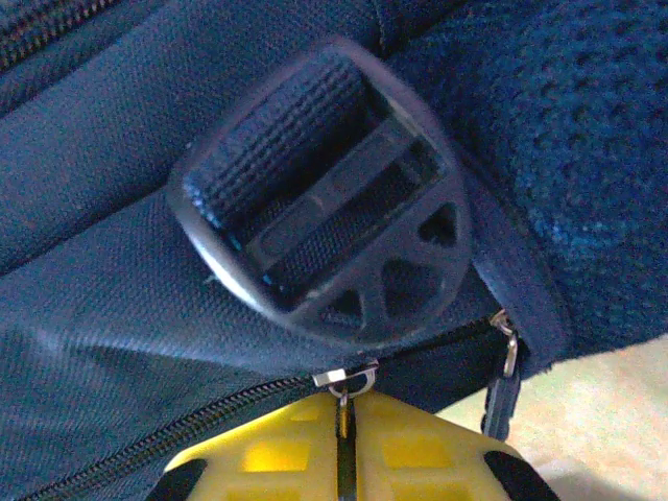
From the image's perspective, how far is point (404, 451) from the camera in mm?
70

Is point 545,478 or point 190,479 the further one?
point 545,478

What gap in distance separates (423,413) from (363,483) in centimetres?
2.4

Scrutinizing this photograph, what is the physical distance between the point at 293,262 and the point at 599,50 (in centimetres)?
5.7

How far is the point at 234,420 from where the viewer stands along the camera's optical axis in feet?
0.320

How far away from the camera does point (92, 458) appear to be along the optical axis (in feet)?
0.315

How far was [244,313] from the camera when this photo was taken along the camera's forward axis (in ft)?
0.227

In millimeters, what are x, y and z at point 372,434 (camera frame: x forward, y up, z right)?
(69, -31, 6)

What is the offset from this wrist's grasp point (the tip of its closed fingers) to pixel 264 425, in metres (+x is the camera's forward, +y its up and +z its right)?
(-0.019, 0.005, -0.015)

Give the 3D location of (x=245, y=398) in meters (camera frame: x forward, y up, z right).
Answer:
(0.095, -0.034, -0.021)

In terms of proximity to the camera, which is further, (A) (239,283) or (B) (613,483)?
(B) (613,483)

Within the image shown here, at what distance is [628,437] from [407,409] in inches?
6.11

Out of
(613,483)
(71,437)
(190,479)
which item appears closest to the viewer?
(190,479)

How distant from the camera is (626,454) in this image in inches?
6.75

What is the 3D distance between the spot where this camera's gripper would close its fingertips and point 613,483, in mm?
151

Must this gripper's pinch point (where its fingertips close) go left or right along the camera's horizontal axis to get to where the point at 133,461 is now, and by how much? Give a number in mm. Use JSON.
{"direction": "left", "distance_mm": 52}

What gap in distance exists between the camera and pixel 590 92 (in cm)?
6.2

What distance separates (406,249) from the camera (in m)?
0.065

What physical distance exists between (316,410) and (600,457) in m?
0.164

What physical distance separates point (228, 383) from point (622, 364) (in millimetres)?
185

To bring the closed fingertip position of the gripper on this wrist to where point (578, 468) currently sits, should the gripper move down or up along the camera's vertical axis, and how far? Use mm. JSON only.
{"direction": "down", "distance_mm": 60}

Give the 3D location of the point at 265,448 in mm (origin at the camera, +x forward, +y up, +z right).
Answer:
(71, -34, -12)

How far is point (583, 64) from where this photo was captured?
62 millimetres

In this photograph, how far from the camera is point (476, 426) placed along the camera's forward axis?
208mm

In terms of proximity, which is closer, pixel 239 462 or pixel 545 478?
pixel 239 462

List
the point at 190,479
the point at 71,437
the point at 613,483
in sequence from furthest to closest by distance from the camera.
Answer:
the point at 613,483 > the point at 71,437 > the point at 190,479
